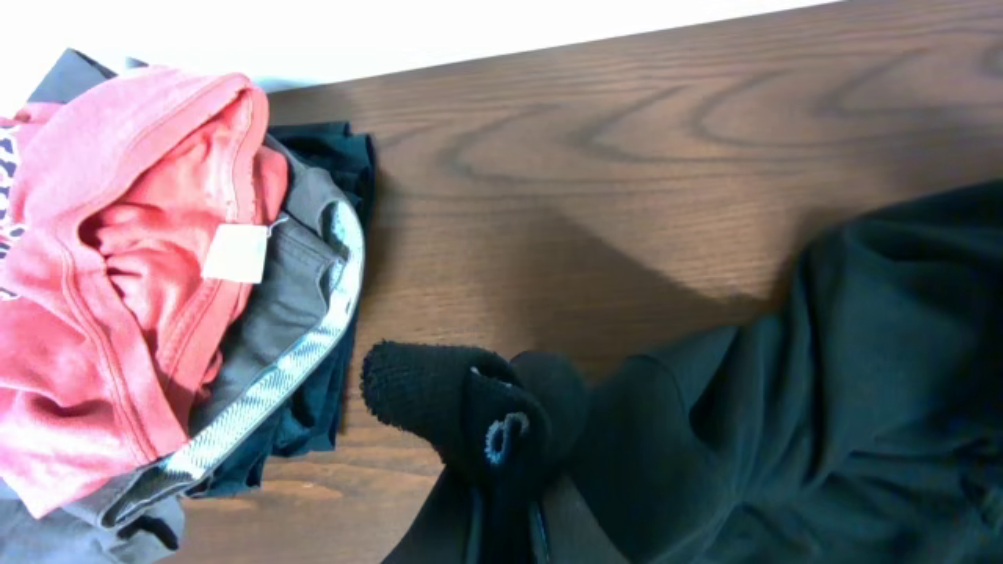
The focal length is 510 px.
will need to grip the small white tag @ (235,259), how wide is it approximately 3.3 centimetres
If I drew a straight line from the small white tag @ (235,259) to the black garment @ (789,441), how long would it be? approximately 34.3 centimetres
